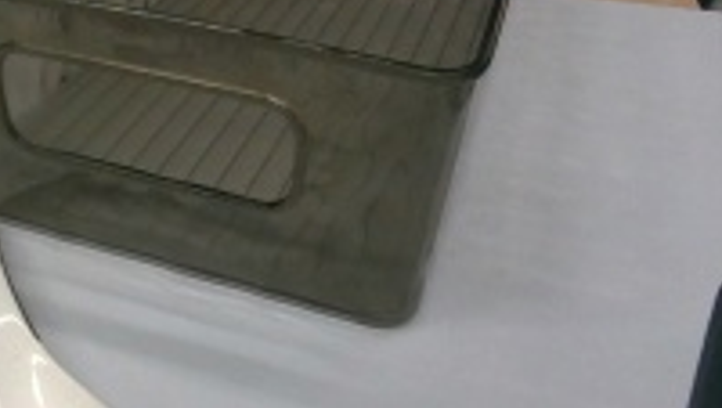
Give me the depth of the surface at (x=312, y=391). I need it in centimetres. ~19.3 cm
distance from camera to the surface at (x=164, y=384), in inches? ~7.4 in
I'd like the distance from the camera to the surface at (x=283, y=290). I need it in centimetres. ~21.3 cm
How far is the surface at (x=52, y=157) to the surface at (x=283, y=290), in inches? ~2.9 in
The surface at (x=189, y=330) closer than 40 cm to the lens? yes
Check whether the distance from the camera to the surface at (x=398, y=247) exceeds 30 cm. no
